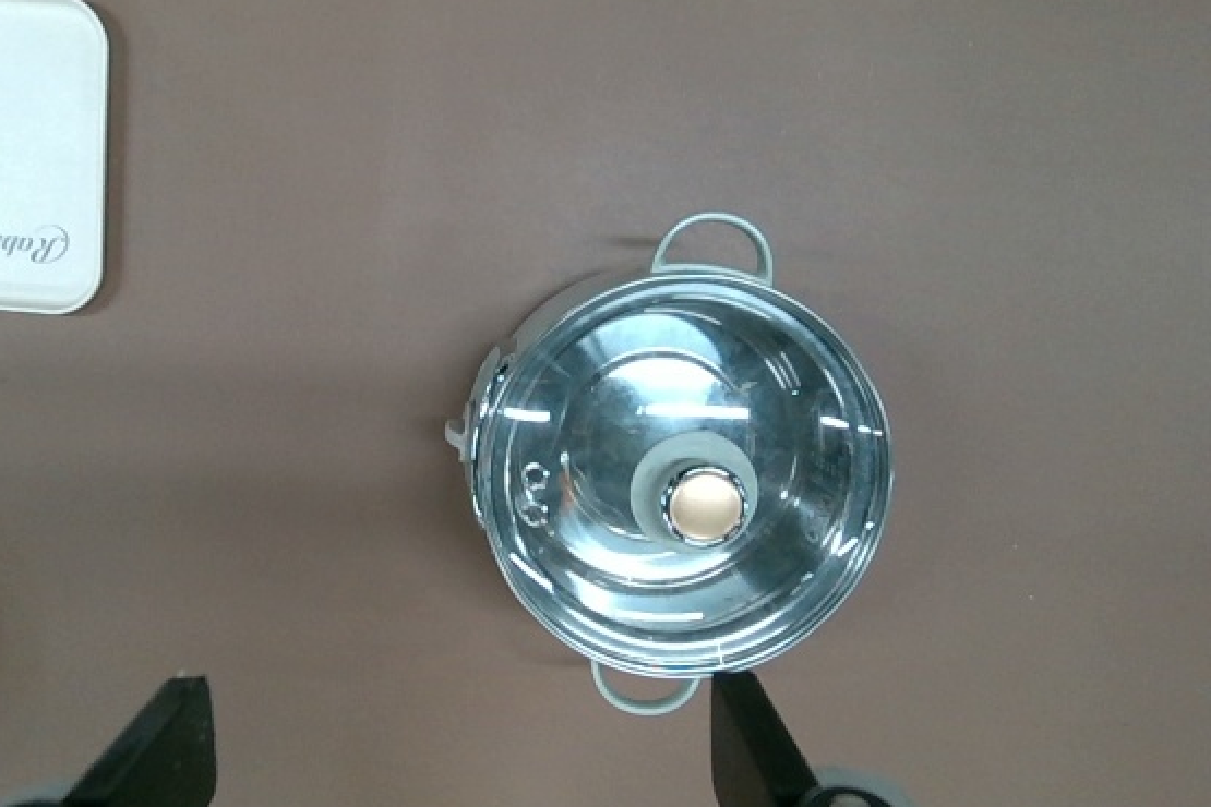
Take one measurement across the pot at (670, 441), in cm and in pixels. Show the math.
Physical size ≈ 24.4 cm
Opposite edges: (507, 578), (852, 356)
Size in the image = √((852 − 507)² + (578 − 356)²) = 410 px
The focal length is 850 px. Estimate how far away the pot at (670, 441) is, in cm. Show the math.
Depth = focal length × physical size ÷ size in the image = 850 × 24.4 ÷ 410 = 50.6 cm
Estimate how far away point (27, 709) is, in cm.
65.2
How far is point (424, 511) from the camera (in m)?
0.636
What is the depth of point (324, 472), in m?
0.631
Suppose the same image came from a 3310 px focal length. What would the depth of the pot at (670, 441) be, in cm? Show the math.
Depth = focal length × physical size ÷ size in the image = 3310 × 24.4 ÷ 410 = 197.0 cm
